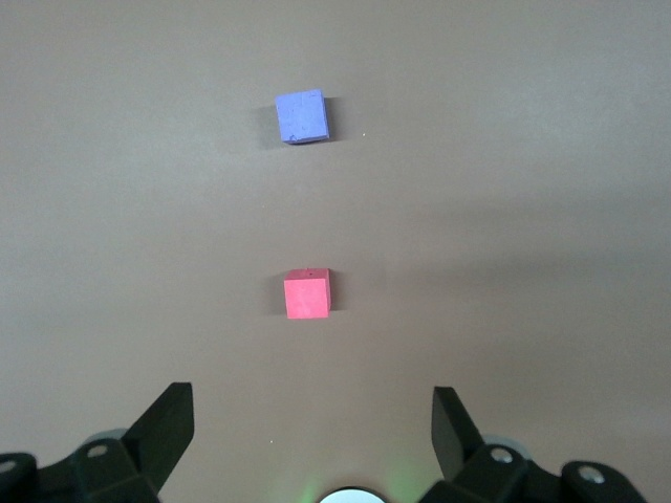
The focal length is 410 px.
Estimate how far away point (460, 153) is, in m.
0.588
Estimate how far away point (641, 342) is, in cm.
63.6
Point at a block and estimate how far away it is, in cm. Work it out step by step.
Position in the image: (301, 110)
Endpoints: (298, 92), (305, 141)
Size in pixels = √((305 − 298)² + (141 − 92)²) = 49 px
True size ≈ 6.2 cm
Distance = focal length × true size ÷ size in pixels = 410 × 6.2 ÷ 49 = 51.9 cm
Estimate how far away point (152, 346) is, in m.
0.668
